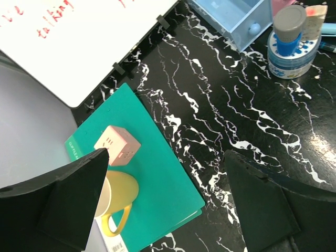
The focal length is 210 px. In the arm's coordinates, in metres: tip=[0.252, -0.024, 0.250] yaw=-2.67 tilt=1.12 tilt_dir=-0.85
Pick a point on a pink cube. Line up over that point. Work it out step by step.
Pink cube: at (116, 145)
Where the gripper would land: (229, 163)
Gap right in the picture: about -0.204 m
Gap up in the picture: about 0.032 m
Picture right, in the arm's axes = (cos(yaw), sin(yaw)) = (cos(-2.67), sin(-2.67)) = (-0.891, -0.454)
Picture up, in the arm's axes = (-sin(yaw), cos(yaw)) = (0.454, -0.891)
Move = gap right * picture right + gap up * picture up = -0.204 * (-0.891, -0.454) + 0.032 * (0.454, -0.891) = (0.196, 0.064) m
Target = tip + move = (0.252, -0.024) + (0.196, 0.064) = (0.448, 0.040) m
Distance to move = sqrt(0.196^2 + 0.064^2) = 0.206 m
Lined up before the move (within 0.02 m)? 0.206 >= 0.02, so no
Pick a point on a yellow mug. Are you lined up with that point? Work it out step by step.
Yellow mug: at (121, 194)
Where the gripper would land: (229, 163)
Gap right in the picture: about -0.180 m
Gap up in the picture: about -0.058 m
Picture right, in the arm's axes = (cos(yaw), sin(yaw)) = (cos(-2.67), sin(-2.67)) = (-0.891, -0.454)
Picture up, in the arm's axes = (-sin(yaw), cos(yaw)) = (0.454, -0.891)
Move = gap right * picture right + gap up * picture up = -0.180 * (-0.891, -0.454) + (-0.058) * (0.454, -0.891) = (0.134, 0.133) m
Target = tip + move = (0.252, -0.024) + (0.134, 0.133) = (0.386, 0.109) m
Distance to move = sqrt(0.134^2 + 0.133^2) = 0.189 m
Lined up (within 0.02 m)? 0.189 >= 0.02, so no
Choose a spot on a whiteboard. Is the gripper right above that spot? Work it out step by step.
Whiteboard: at (79, 37)
Where the gripper would land: (229, 163)
Gap right in the picture: about -0.301 m
Gap up in the picture: about 0.278 m
Picture right, in the arm's axes = (cos(yaw), sin(yaw)) = (cos(-2.67), sin(-2.67)) = (-0.891, -0.454)
Picture up, in the arm's axes = (-sin(yaw), cos(yaw)) = (0.454, -0.891)
Move = gap right * picture right + gap up * picture up = -0.301 * (-0.891, -0.454) + 0.278 * (0.454, -0.891) = (0.394, -0.111) m
Target = tip + move = (0.252, -0.024) + (0.394, -0.111) = (0.646, -0.135) m
Distance to move = sqrt(0.394^2 + (-0.111)^2) = 0.409 m
Lined up (within 0.02 m)? 0.409 >= 0.02, so no
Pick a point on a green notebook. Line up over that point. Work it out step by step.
Green notebook: at (157, 178)
Where the gripper would land: (229, 163)
Gap right in the picture: about -0.143 m
Gap up in the picture: about -0.030 m
Picture right, in the arm's axes = (cos(yaw), sin(yaw)) = (cos(-2.67), sin(-2.67)) = (-0.891, -0.454)
Picture up, in the arm's axes = (-sin(yaw), cos(yaw)) = (0.454, -0.891)
Move = gap right * picture right + gap up * picture up = -0.143 * (-0.891, -0.454) + (-0.030) * (0.454, -0.891) = (0.114, 0.092) m
Target = tip + move = (0.252, -0.024) + (0.114, 0.092) = (0.366, 0.068) m
Distance to move = sqrt(0.114^2 + 0.092^2) = 0.146 m
Lined up before the move (within 0.02 m)? 0.146 >= 0.02, so no
